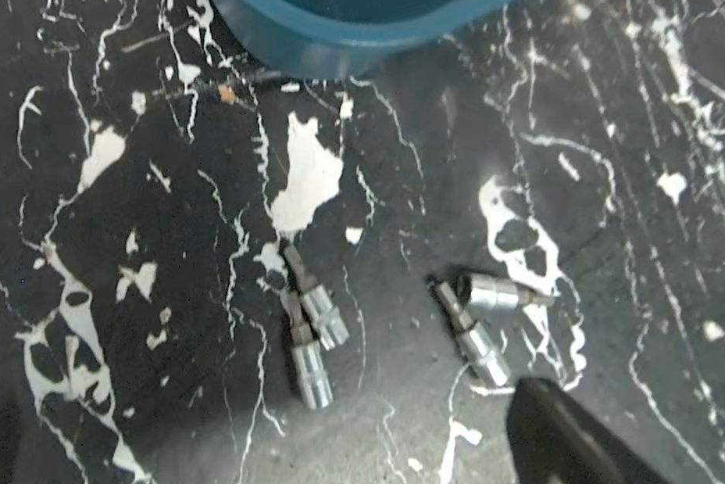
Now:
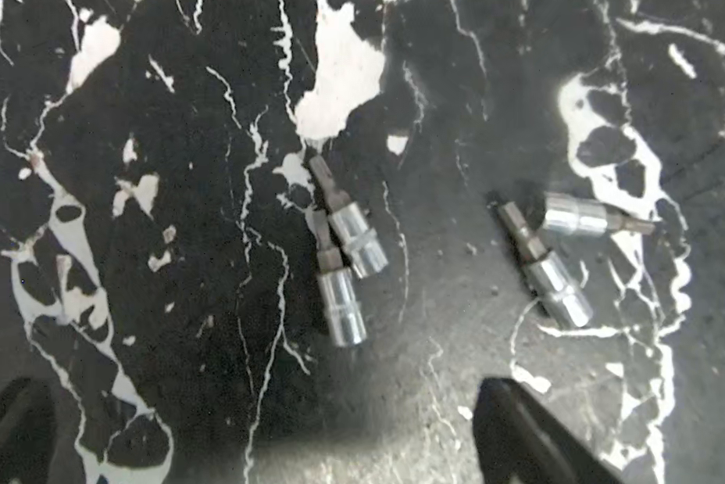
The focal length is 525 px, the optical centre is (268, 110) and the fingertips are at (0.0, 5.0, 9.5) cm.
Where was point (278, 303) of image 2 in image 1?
[258, 374]
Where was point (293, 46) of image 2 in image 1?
[269, 153]
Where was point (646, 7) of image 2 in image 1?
[541, 124]
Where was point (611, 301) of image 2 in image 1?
[525, 363]
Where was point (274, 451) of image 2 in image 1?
out of view
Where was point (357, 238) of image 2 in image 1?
[324, 315]
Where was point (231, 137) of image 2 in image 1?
[218, 230]
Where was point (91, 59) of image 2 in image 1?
[99, 163]
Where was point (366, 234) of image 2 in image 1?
[331, 312]
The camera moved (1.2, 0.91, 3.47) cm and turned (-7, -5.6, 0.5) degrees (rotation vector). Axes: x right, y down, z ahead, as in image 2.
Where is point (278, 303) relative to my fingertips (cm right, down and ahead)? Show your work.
Same point in image 1: (258, 374)
Lens distortion: small
Without the rotation = (258, 374) rotated by (7, 5.6, -0.5) degrees = (311, 298)
Disparity in x = 311 − 278 = 33 px
Pixels from centre = 311 − 268 = 43 px
Depth = (focal length × move right − pixels from centre × move ahead) / disparity = (525 × 1.2 − 43 × 3.47) / 33 = (630 − 149.21) / 33 = 480.79 / 33 = 14.6 cm
Right of the camera ≈ 0.3 cm
Down from the camera ≈ 5.0 cm
From the fingertips = (right, down, depth) − fingertips = (0.3, 5.0, 14.6) − (0.0, 5.0, 9.5) = (0.3, 0.0, 5.1) cm
Between the fingers? no
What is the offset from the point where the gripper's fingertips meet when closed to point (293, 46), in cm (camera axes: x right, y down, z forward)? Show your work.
Same point in image 1: (269, 153)
Lens distortion: small, but non-square pixels can throw off triangulation
Estimated depth ≈ 15.8 cm
Right of the camera = (x − centre x) × depth / focal length = (293 − 268) × 15.8 / 525 = 0.8 cm
Down from the camera = (y − centre y) × depth / focal length = (46 − 110) × 15.8 / 525 = -1.9 cm
From the fingertips = (right, down, depth) − fingertips = (0.8, -1.9, 15.8) − (0.0, 5.0, 9.5) = (0.8, -6.9, 6.3) cm
Between the fingers? no
